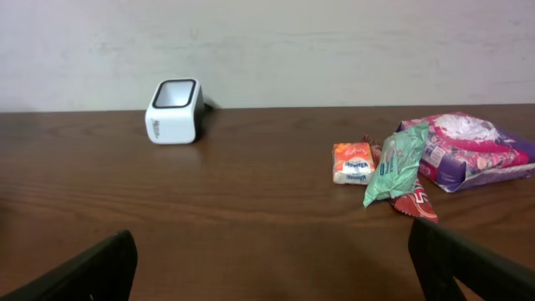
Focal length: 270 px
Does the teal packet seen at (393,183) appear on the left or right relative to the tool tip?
Confirmed: right.

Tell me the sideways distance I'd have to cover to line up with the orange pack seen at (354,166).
From here, 11.8 cm right.

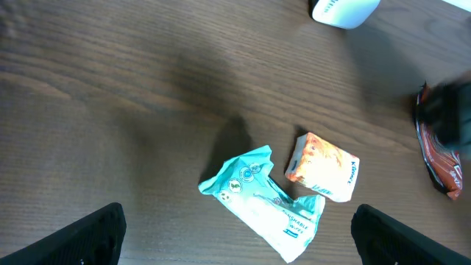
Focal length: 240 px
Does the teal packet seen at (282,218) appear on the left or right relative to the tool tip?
Confirmed: right.

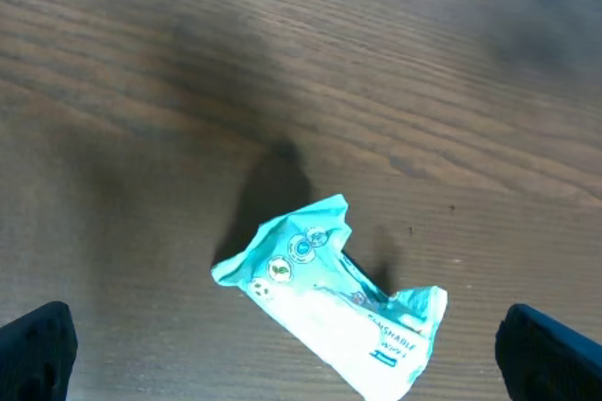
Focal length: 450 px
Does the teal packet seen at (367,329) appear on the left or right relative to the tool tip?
Confirmed: right.

